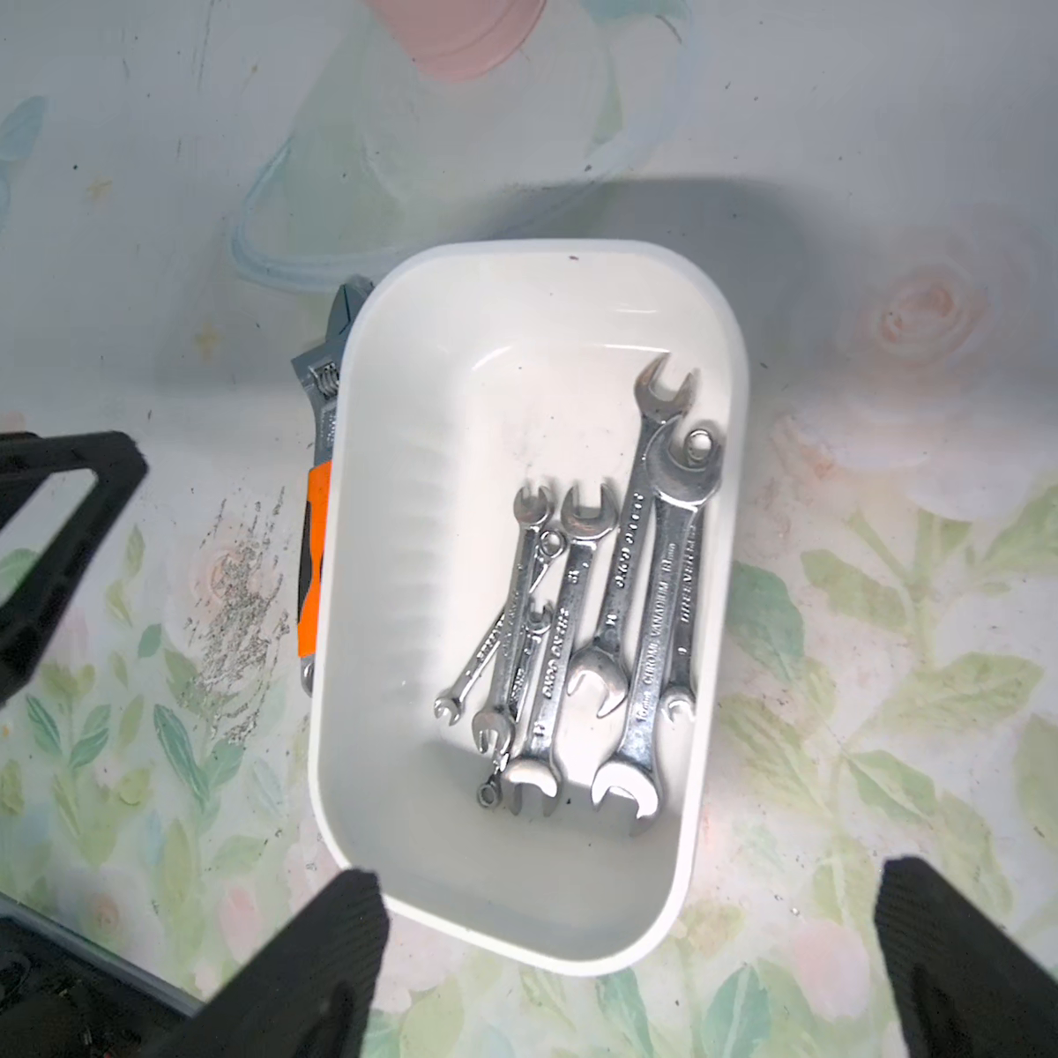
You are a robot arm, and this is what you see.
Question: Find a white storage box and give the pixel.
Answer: (494, 312)

